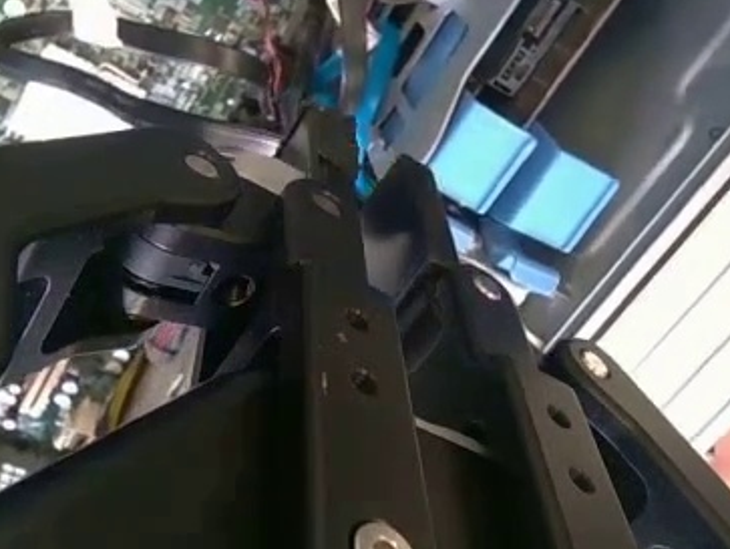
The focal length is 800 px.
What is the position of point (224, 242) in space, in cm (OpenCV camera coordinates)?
(-1.9, -0.4, 10.4)

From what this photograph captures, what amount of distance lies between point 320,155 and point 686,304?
1.264 feet

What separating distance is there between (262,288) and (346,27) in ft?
0.435

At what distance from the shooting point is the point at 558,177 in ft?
0.723

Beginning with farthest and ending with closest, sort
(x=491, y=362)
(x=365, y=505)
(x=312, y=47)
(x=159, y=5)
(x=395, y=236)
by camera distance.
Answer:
(x=159, y=5), (x=312, y=47), (x=395, y=236), (x=491, y=362), (x=365, y=505)

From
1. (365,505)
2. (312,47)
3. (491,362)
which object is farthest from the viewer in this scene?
(312,47)

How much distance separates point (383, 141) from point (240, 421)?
17.0 centimetres

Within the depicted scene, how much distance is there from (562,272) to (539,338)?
0.095 feet

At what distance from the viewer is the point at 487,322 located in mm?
112

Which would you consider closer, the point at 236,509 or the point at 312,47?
the point at 236,509

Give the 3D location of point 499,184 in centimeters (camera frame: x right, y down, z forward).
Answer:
(3.6, -2.5, 21.7)

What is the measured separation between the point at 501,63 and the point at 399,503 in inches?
6.16

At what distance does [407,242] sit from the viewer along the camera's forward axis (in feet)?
0.438

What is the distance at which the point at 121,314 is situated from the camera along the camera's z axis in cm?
10.3

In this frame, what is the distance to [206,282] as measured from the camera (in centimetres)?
10.7

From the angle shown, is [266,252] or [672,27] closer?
[266,252]

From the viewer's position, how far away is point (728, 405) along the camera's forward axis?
1.714ft

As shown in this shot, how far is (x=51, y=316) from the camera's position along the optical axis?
0.092 metres

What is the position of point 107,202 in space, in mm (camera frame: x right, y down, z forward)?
(-30, -8, 91)

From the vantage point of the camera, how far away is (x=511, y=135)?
0.210 meters

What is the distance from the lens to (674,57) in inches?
9.82

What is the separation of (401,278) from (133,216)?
49 mm

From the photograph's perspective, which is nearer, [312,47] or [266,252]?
[266,252]
